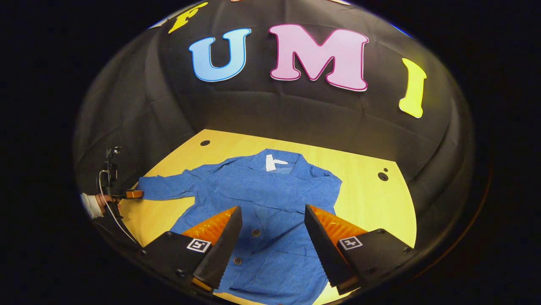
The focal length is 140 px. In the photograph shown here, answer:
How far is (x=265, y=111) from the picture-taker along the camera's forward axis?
571mm

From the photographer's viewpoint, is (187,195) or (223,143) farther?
(223,143)

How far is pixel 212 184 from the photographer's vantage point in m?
0.430

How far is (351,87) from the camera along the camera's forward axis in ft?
1.208

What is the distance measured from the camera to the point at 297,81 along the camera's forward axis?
0.428 metres

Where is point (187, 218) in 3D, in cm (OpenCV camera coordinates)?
(-24.8, 21.0, 30.4)

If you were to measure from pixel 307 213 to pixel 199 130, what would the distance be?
0.843 m

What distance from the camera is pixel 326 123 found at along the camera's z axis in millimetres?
520

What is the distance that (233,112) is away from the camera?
2.025ft

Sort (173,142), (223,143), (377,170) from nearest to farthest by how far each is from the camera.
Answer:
(377,170) → (223,143) → (173,142)

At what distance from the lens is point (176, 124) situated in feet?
2.251

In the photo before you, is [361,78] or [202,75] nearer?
[361,78]

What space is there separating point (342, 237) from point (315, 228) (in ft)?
0.104

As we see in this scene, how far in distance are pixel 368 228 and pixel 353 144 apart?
1.381 ft

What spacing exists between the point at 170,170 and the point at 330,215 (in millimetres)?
638

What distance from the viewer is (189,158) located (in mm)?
558

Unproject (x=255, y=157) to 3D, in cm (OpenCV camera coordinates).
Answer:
(-6.4, 0.9, 54.3)

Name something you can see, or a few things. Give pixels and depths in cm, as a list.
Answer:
- yellow table (367, 199): 34.7 cm
- blue button-up shirt (274, 250): 23.9 cm
